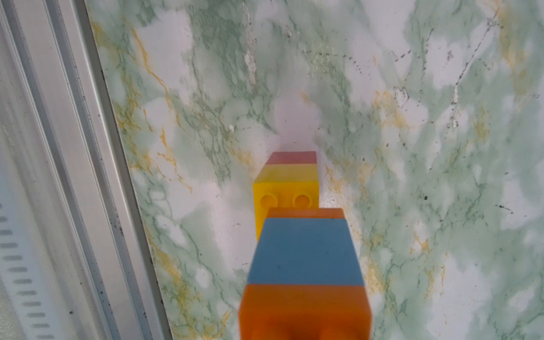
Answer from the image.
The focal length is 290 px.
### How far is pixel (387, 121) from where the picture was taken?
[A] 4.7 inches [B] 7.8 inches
B

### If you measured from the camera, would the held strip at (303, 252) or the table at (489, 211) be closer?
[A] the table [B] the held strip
B

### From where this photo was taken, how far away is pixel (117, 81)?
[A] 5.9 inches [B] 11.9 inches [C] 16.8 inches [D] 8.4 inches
D

